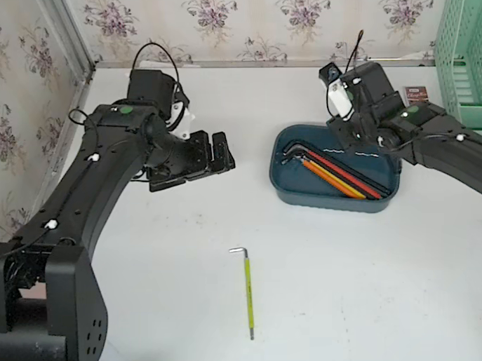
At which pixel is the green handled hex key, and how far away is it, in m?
(250, 299), 0.869 m
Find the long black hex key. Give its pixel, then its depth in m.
(295, 141), 1.049 m
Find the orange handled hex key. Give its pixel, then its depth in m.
(333, 183), 1.007 m
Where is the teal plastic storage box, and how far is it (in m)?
(297, 186), 1.062 m
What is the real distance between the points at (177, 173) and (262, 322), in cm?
29.3
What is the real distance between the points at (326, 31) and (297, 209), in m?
0.448
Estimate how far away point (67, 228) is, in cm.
47.3
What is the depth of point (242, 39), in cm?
122.5
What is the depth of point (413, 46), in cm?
124.7
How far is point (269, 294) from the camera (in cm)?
87.9
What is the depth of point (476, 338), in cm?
84.1
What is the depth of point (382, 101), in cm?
72.7
